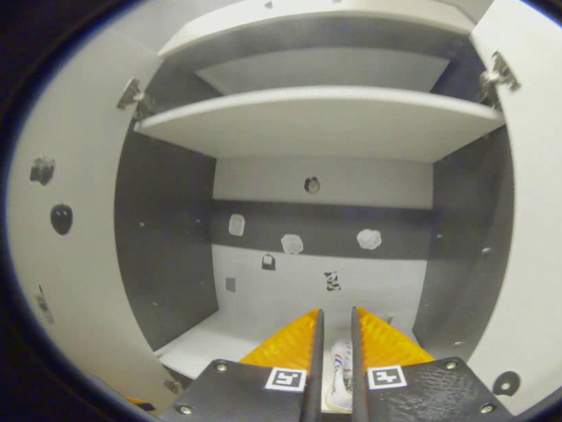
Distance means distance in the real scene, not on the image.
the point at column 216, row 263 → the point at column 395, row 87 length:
60.1 centimetres
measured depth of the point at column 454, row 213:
25.4 centimetres
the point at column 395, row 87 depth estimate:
32.9 centimetres
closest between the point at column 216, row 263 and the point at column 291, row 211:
The point at column 291, row 211
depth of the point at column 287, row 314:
46.6 centimetres
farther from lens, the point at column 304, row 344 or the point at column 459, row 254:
The point at column 459, row 254
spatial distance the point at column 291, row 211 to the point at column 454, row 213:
30.7 centimetres
